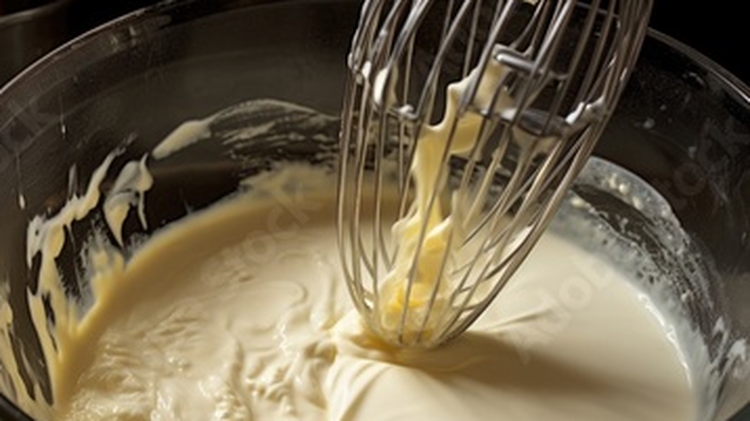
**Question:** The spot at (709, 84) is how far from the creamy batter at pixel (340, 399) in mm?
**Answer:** 154mm

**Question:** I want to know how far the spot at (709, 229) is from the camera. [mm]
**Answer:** 601mm

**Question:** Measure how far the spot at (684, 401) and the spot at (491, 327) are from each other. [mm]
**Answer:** 66mm

